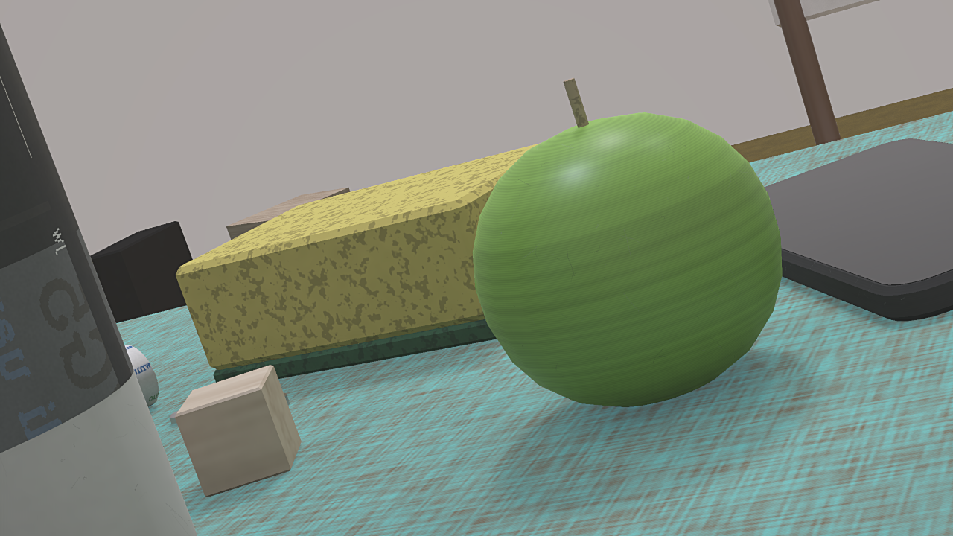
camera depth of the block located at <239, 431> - 15 inches
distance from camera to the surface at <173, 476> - 14 inches
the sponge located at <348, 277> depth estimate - 18 inches
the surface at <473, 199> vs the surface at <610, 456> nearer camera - the surface at <610, 456>
